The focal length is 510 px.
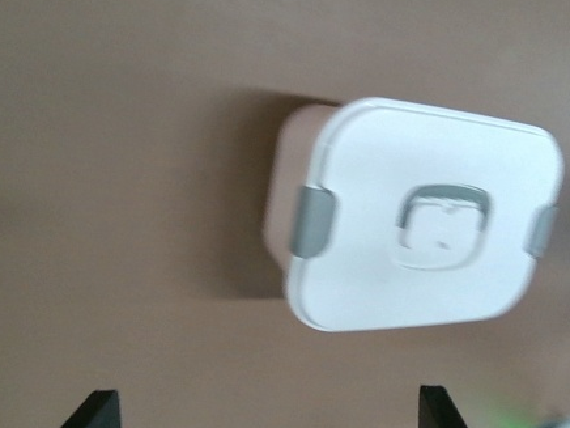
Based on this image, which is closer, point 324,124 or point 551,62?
point 324,124

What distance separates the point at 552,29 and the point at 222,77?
0.49 m

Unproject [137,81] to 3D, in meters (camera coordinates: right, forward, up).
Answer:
(-0.147, 0.509, 0.132)

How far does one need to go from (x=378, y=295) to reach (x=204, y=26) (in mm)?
328

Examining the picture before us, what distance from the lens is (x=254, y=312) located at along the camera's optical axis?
2.135 ft

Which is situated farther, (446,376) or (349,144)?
(446,376)

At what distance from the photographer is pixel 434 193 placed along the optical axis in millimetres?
511

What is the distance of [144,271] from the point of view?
1.888 ft

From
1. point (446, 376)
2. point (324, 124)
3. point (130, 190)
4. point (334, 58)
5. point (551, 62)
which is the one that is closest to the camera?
point (324, 124)

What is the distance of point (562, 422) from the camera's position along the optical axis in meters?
1.05

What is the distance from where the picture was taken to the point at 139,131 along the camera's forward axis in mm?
525

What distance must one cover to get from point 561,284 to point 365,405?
0.43 metres

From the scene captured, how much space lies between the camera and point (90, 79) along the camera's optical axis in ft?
1.61

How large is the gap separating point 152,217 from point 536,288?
0.68 m

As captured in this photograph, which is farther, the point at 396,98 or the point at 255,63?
the point at 396,98

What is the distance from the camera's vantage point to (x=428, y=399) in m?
0.14

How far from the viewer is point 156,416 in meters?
0.64

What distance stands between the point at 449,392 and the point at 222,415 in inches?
16.10

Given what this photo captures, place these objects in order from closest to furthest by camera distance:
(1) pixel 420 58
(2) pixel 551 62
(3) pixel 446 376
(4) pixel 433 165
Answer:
(4) pixel 433 165 < (1) pixel 420 58 < (2) pixel 551 62 < (3) pixel 446 376

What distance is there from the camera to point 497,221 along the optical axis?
567mm

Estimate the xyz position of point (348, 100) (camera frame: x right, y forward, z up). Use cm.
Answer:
(7.7, 60.9, 13.8)

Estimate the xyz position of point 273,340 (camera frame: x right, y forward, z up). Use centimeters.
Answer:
(-1.4, 67.8, -16.8)

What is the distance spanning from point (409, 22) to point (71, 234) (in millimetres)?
459
